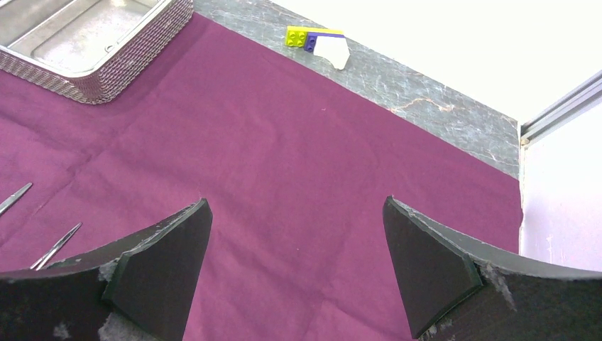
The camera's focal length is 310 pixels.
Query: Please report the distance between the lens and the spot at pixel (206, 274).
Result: Approximately 0.324 meters.
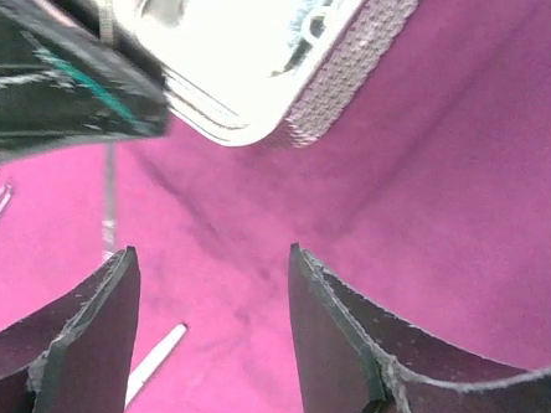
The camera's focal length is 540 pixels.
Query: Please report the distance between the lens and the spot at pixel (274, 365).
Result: Approximately 0.279 meters.
